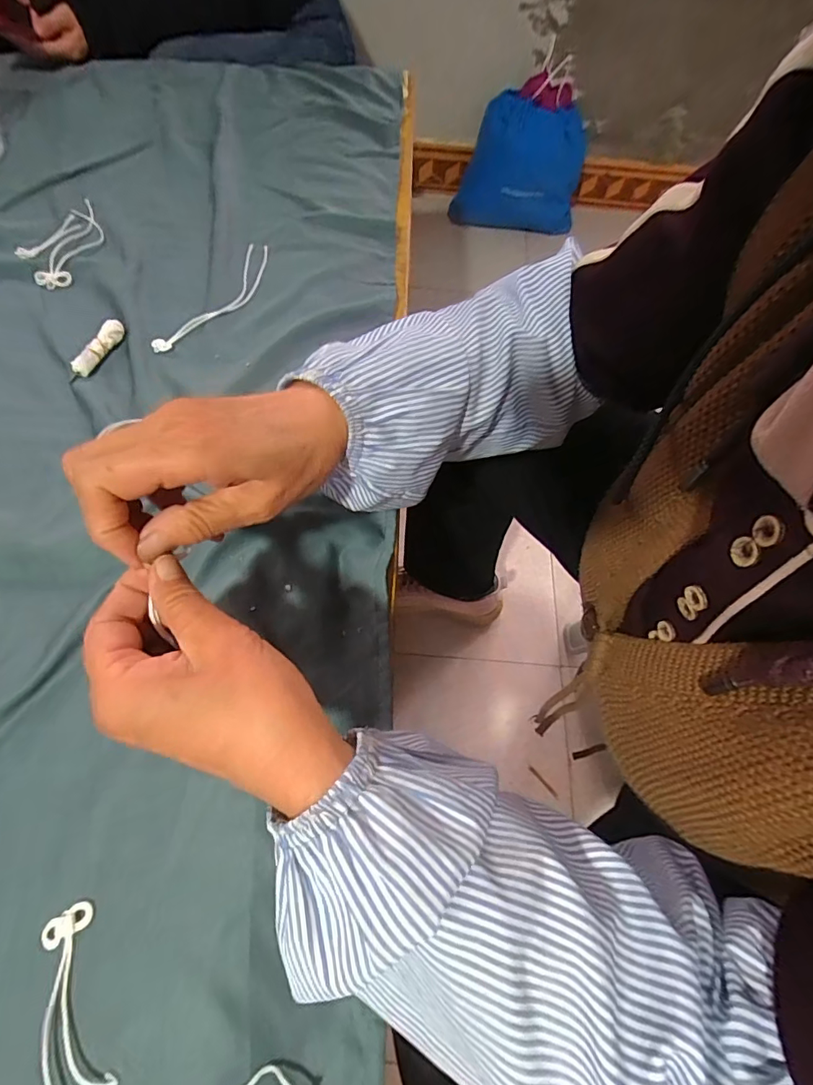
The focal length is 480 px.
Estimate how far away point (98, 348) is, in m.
0.448
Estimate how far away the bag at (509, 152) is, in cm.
139.2
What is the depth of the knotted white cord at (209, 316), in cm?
50.1
